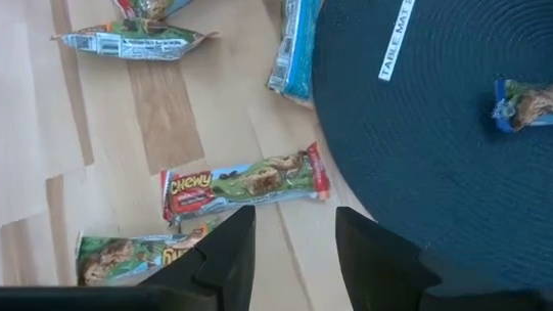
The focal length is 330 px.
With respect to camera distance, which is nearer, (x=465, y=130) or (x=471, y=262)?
(x=471, y=262)

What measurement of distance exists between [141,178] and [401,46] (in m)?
0.24

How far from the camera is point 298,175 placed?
234 millimetres

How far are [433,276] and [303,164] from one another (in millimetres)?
176

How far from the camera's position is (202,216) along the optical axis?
9.76 inches

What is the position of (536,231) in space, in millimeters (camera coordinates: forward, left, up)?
(232, -179, -52)

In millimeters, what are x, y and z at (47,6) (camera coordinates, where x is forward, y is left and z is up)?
(321, 227, 147)

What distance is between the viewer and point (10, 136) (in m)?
0.28

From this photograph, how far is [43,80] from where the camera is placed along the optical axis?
29.6 centimetres

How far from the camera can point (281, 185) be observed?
0.23 meters

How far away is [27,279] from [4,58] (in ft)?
0.68

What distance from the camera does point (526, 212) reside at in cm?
23.6

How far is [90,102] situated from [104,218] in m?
0.10

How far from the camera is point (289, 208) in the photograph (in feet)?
0.81

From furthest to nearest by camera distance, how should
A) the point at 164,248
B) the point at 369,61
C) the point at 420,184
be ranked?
the point at 369,61
the point at 420,184
the point at 164,248

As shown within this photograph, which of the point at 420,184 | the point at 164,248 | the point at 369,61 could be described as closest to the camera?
the point at 164,248

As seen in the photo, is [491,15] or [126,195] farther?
[491,15]

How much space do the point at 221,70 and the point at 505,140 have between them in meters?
0.23

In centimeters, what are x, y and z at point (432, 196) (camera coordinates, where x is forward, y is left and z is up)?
(24.3, -11.3, -3.0)

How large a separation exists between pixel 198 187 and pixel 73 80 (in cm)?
16.7

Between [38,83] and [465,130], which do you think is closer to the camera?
[465,130]

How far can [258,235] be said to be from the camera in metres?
0.24

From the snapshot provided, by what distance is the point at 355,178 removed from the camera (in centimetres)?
25.1
